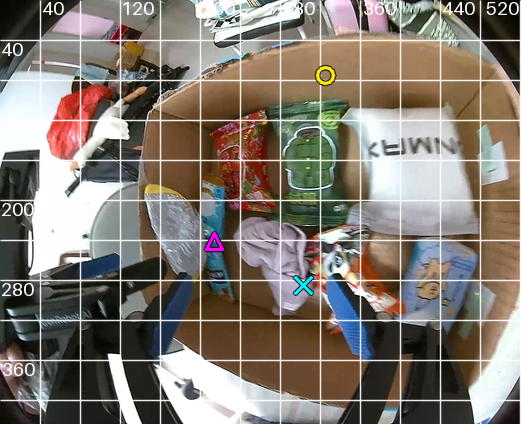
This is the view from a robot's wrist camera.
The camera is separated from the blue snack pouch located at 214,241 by 8.7 inches.
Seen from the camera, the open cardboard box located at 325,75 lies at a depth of 5.0 inches.
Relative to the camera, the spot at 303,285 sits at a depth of 6.9 inches.
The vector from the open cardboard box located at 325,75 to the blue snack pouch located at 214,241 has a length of 7.9 inches.
